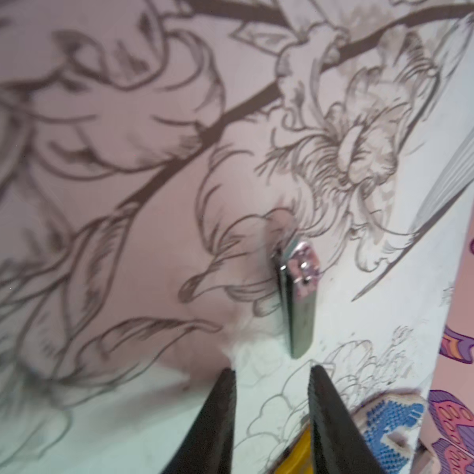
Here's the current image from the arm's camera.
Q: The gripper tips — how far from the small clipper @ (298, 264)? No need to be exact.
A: Distance is 4 centimetres.
